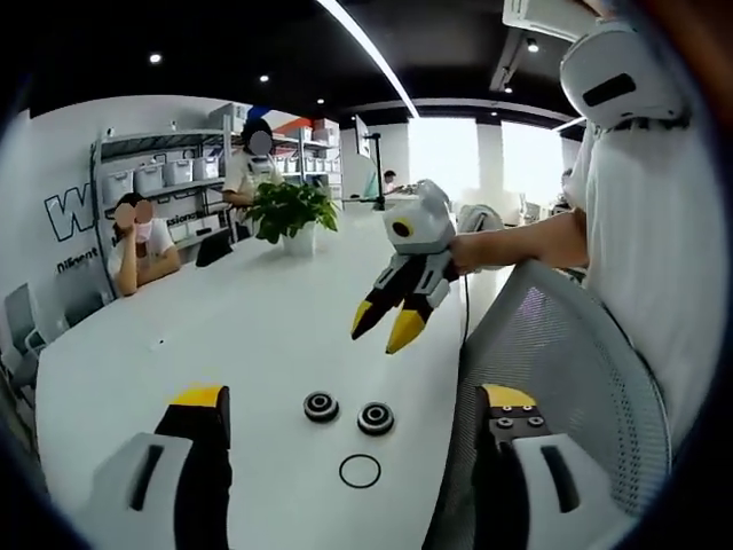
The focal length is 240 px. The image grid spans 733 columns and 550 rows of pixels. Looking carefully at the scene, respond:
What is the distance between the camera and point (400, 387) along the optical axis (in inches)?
12.46

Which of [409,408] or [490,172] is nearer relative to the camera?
[409,408]

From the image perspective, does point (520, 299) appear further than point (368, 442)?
Yes

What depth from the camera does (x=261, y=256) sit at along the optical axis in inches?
38.62

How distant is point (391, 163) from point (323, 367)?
229.12 inches

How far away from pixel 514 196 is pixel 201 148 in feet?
19.64

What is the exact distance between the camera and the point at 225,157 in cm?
208.4

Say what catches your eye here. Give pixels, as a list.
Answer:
- ring [361,470]

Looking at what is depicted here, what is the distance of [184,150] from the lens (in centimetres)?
200.2

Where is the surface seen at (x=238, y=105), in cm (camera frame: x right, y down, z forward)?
(-151.7, -213.6, 211.6)

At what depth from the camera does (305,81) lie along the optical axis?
3.26m

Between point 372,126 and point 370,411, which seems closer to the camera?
point 370,411

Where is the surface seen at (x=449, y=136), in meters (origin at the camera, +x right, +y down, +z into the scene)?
(2.022, -3.316, 4.655)

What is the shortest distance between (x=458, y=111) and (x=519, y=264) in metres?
5.87

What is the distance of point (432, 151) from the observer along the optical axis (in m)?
4.92

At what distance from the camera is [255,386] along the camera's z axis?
323 millimetres

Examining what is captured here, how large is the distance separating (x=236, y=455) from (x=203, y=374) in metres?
0.19

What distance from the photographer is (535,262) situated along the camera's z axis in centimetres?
27.6
